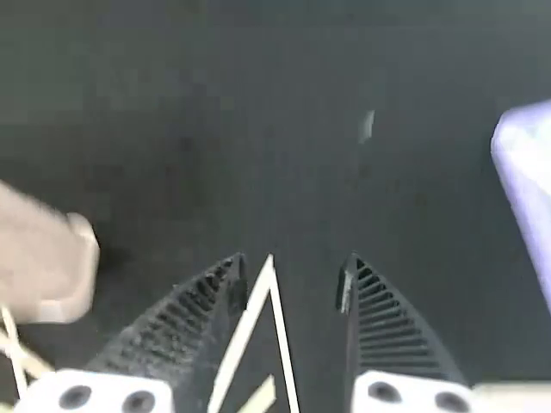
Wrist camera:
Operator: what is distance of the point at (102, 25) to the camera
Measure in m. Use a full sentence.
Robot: Along the camera's viewing axis, the point at (102, 25) is 0.354 m out.
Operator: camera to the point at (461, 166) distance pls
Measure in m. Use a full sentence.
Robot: Measured from the camera, the point at (461, 166) is 0.345 m away.
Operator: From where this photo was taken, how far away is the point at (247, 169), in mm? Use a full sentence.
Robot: The distance between the lens and the point at (247, 169) is 336 mm.
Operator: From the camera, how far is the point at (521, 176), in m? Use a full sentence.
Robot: From where the picture was taken, the point at (521, 176) is about 0.342 m away.
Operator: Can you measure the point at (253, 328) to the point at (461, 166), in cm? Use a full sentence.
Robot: The point at (461, 166) lies at a distance from the point at (253, 328) of about 22.7 cm.
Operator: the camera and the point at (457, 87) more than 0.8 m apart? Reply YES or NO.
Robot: NO
